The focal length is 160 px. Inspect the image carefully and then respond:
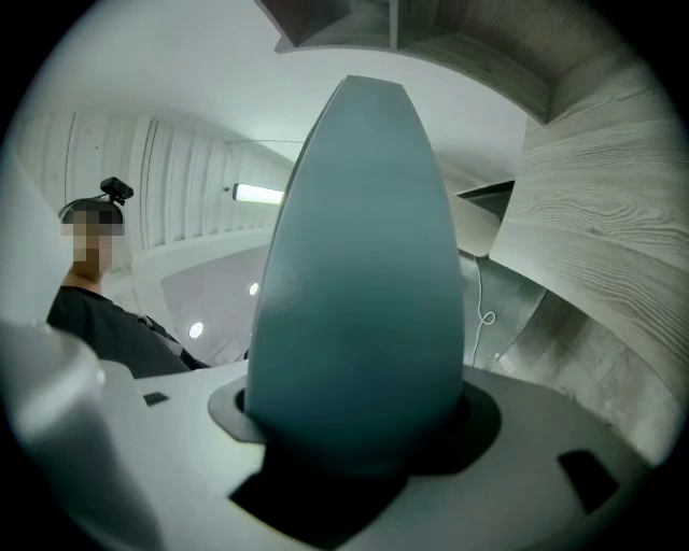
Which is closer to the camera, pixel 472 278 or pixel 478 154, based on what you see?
pixel 478 154

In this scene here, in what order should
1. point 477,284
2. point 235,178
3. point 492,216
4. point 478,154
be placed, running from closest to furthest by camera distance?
1. point 478,154
2. point 492,216
3. point 477,284
4. point 235,178

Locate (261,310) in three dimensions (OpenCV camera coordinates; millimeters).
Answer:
(-35, 14, 60)

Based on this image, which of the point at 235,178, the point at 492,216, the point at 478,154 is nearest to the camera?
the point at 478,154

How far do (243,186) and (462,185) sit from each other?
2.155 m

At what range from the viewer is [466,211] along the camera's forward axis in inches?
29.83

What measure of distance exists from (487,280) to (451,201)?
0.512 metres

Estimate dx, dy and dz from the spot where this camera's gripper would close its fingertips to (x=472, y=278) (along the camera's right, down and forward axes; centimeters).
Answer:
(84.6, -3.6, 83.5)

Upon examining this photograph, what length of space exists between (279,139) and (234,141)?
68.1 cm

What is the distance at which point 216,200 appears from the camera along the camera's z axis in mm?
1592

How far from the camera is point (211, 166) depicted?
1.308 metres

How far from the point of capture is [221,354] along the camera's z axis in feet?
16.915

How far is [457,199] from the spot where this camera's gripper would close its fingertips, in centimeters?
101.6

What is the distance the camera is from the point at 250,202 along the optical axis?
2.165 m

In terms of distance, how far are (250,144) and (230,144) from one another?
29.3 centimetres

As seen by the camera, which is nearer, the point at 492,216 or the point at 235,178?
the point at 492,216

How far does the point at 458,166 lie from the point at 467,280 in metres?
0.750

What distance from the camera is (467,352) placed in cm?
74.2

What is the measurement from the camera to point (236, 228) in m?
2.088

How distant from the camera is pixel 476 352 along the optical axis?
2.259 feet

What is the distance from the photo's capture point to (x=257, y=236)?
2.376 metres

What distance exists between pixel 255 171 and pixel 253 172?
4.8 centimetres

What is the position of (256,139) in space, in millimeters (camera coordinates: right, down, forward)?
(-904, -1360, 1214)

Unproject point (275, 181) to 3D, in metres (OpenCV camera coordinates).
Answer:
(-1.275, -1.662, 2.493)

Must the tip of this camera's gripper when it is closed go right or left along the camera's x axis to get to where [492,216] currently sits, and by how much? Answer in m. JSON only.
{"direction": "right", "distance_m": 0.856}
